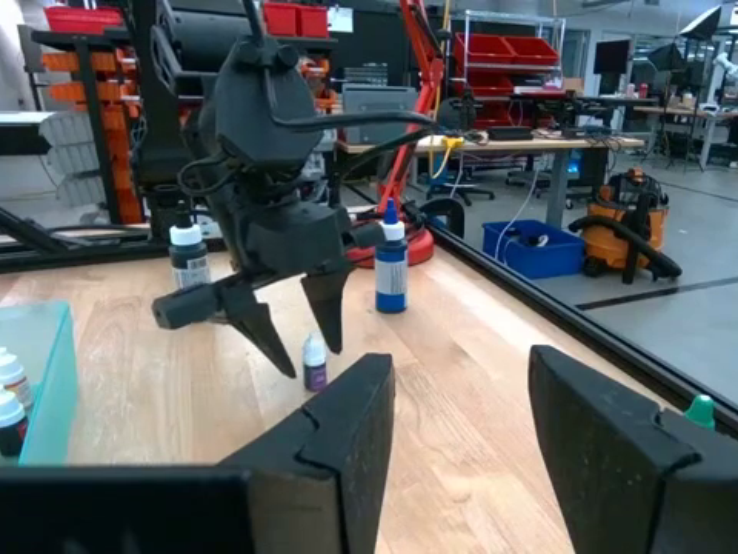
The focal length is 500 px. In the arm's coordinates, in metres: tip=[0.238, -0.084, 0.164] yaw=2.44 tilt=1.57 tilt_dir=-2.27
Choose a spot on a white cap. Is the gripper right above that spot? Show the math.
White cap: pixel (3, 407)
Going straight down, the gripper lands: below the picture
Offset right in the picture ≈ -0.264 m
Offset up in the picture ≈ 0.163 m
Picture right, in the arm's axes = (cos(yaw), sin(yaw)) = (cos(2.44), sin(2.44)) = (-0.764, 0.645)
Picture up, in the arm's axes = (-sin(yaw), cos(yaw)) = (-0.645, -0.764)
Move = offset right * picture right + offset up * picture up = -0.264 * (-0.764, 0.645) + 0.163 * (-0.645, -0.764) = (0.097, -0.295) m
Target = tip + move = (0.238, -0.084) + (0.097, -0.295) = (0.335, -0.379) m
Length of the move = sqrt(0.097^2 + (-0.295)^2) = 0.311 m
Lined up (within 0.02 m)? 0.311 >= 0.02, so no
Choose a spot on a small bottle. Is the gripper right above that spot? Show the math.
Small bottle: pixel (389, 274)
Going straight down, the gripper lands: below the picture
Offset right in the picture ≈ -0.035 m
Offset up in the picture ≈ 0.392 m
Picture right, in the arm's axes = (cos(yaw), sin(yaw)) = (cos(2.44), sin(2.44)) = (-0.764, 0.645)
Picture up, in the arm's axes = (-sin(yaw), cos(yaw)) = (-0.645, -0.764)
Move = offset right * picture right + offset up * picture up = -0.035 * (-0.764, 0.645) + 0.392 * (-0.645, -0.764) = (-0.226, -0.322) m
Target = tip + move = (0.238, -0.084) + (-0.226, -0.322) = (0.012, -0.406) m
Length of the move = sqrt((-0.226)^2 + (-0.322)^2) = 0.393 m
Lined up (within 0.02 m)? 0.393 >= 0.02, so no
